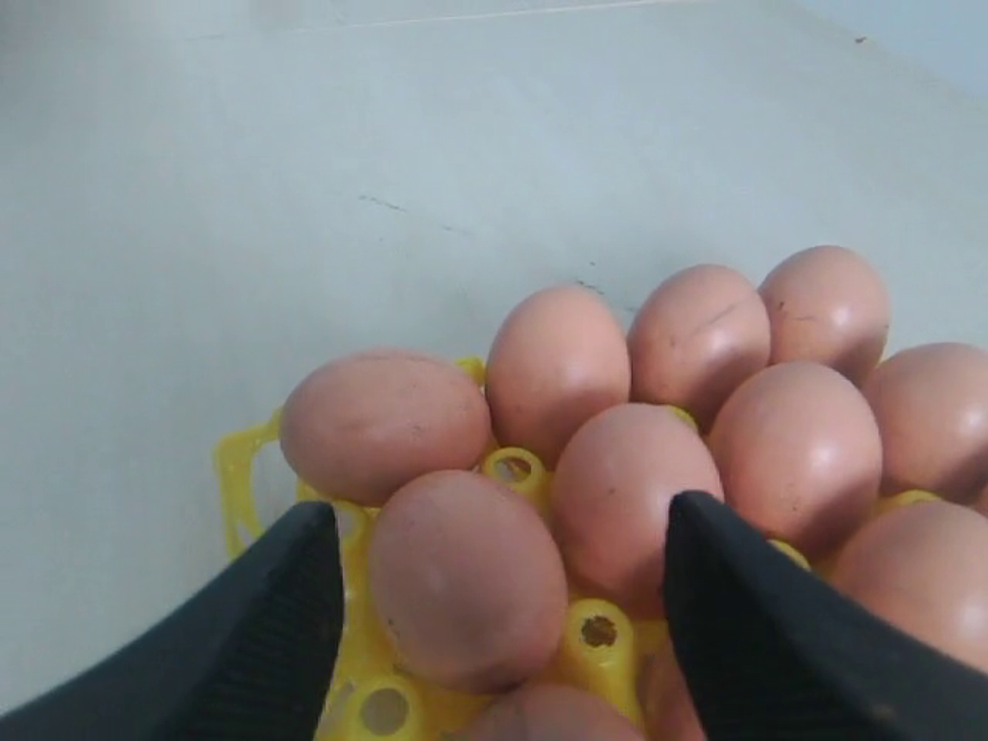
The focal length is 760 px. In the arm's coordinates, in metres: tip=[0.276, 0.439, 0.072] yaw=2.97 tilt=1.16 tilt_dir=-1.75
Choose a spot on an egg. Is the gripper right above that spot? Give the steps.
Egg: at (463, 579)
Going straight down, the gripper lands at: (489, 674)
Gap right in the picture ≈ -0.006 m
Gap up in the picture ≈ 0.015 m
Picture right, in the arm's axes = (cos(yaw), sin(yaw)) = (cos(2.97), sin(2.97)) = (-0.985, 0.171)
Picture up, in the arm's axes = (-sin(yaw), cos(yaw)) = (-0.171, -0.985)
Move = gap right · picture right + gap up · picture up = -0.006 · (-0.985, 0.171) + 0.015 · (-0.171, -0.985) = (0.003, -0.016) m
Goal = tip + move = (0.276, 0.439) + (0.003, -0.016) = (0.279, 0.423) m
Length of the move = √(0.003² + (-0.016)²) = 0.016 m
Lined up (within 0.02 m)? 0.016 < 0.02, so yes
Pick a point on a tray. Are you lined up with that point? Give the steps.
Tray: at (249, 463)
Going straight down, the gripper lands at: (489, 674)
Gap right in the picture ≈ -0.067 m
Gap up in the picture ≈ 0.070 m
Picture right, in the arm's axes = (cos(yaw), sin(yaw)) = (cos(2.97), sin(2.97)) = (-0.985, 0.171)
Picture up, in the arm's axes = (-sin(yaw), cos(yaw)) = (-0.171, -0.985)
Move = gap right · picture right + gap up · picture up = -0.067 · (-0.985, 0.171) + 0.070 · (-0.171, -0.985) = (0.054, -0.080) m
Goal = tip + move = (0.276, 0.439) + (0.054, -0.080) = (0.330, 0.359) m
Length of the move = √(0.054² + (-0.080)²) = 0.097 m
Lined up (within 0.02 m)? 0.097 ≥ 0.02, so no
